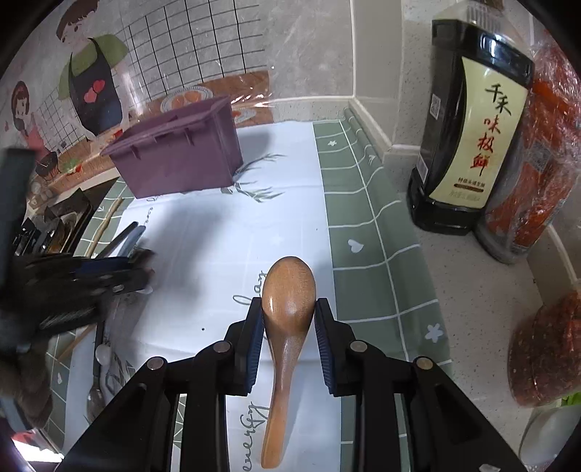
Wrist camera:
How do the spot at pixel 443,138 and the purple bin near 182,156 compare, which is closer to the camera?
the spot at pixel 443,138
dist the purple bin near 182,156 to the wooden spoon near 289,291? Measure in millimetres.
225 millimeters
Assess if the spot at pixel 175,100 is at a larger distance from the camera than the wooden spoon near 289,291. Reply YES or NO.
YES
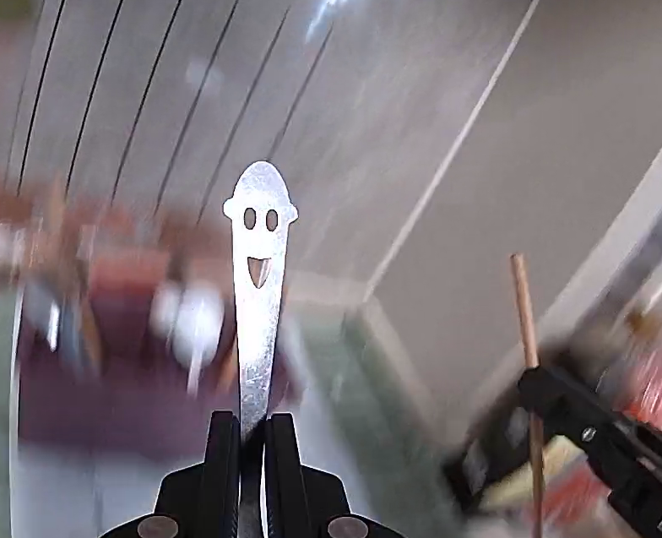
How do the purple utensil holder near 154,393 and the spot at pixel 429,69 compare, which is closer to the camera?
the purple utensil holder near 154,393
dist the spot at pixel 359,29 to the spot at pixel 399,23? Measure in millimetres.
38 millimeters
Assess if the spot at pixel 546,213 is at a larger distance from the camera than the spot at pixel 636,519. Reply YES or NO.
YES
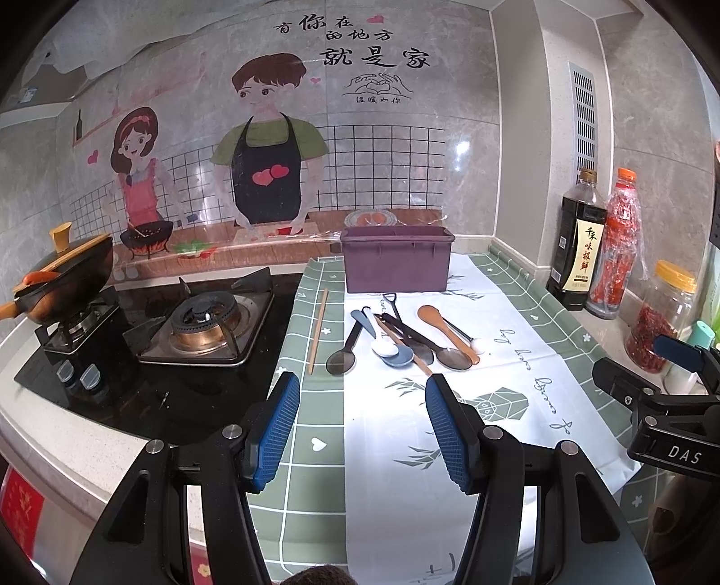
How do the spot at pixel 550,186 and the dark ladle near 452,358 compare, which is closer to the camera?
the dark ladle near 452,358
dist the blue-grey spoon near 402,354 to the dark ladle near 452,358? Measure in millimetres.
66 millimeters
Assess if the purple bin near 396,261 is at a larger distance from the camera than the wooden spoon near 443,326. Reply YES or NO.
YES
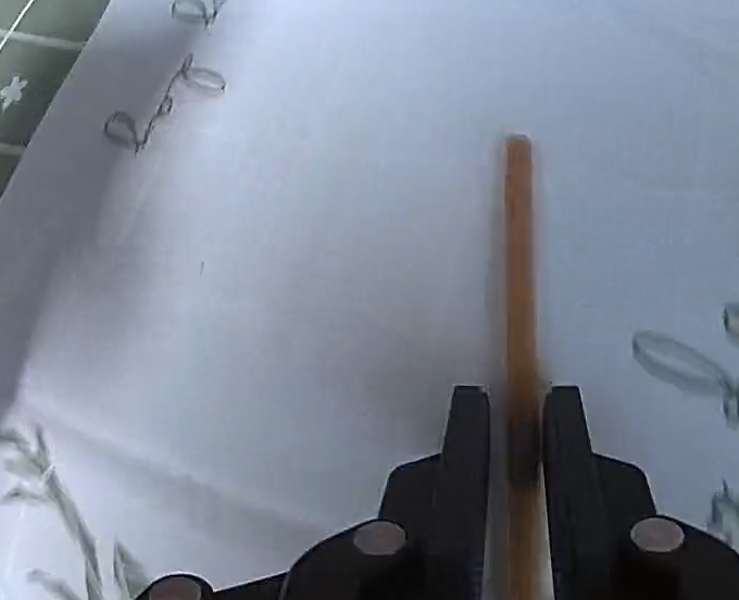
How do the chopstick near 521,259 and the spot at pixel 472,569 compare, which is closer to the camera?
the spot at pixel 472,569
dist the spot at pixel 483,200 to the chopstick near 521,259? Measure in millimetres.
18 millimeters
